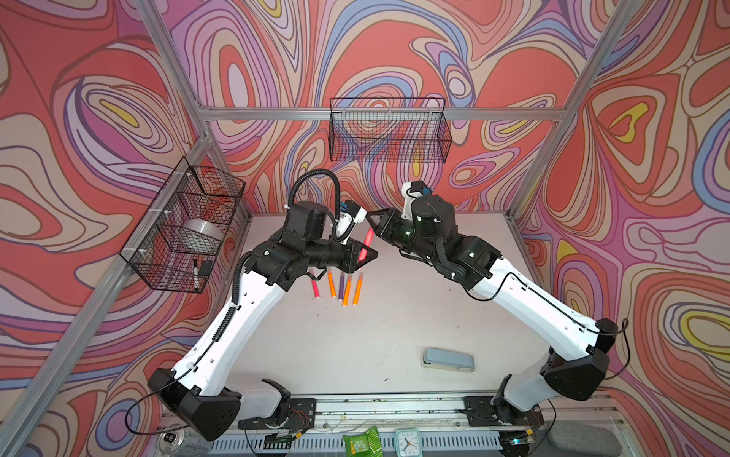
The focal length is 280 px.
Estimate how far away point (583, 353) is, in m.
0.407
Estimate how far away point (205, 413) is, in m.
0.375
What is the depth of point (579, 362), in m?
0.414
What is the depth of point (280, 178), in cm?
113.6
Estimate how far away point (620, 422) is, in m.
0.742
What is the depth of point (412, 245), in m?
0.536
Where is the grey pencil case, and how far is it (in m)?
(446, 359), 0.799 m
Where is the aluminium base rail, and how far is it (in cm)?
(443, 422), 73.4 cm
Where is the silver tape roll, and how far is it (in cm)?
(202, 235), 71.3 cm
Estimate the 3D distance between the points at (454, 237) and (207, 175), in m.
0.872
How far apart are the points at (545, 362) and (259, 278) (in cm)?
53.7
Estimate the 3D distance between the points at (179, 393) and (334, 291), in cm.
57.8
